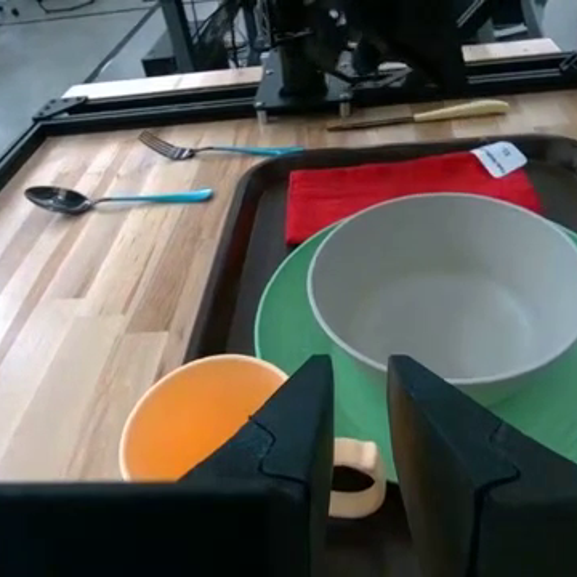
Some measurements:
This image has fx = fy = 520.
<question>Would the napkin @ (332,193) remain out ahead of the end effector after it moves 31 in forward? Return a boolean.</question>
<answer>false</answer>
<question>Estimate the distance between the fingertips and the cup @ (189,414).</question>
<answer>about 0.178 m</answer>
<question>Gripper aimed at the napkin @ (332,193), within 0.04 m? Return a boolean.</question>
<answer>true</answer>
